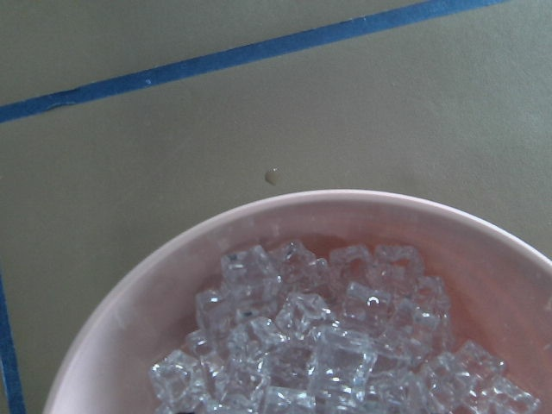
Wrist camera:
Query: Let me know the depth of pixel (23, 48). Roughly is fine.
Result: 238 mm
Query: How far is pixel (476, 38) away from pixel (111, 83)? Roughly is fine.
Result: 210 mm
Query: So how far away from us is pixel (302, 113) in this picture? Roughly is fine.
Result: 227 mm
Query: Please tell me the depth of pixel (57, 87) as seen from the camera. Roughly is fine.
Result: 236 mm
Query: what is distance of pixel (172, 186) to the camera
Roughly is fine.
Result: 230 mm
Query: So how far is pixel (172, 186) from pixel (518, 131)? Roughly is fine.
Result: 197 mm
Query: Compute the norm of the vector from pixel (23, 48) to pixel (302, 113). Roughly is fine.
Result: 172 mm
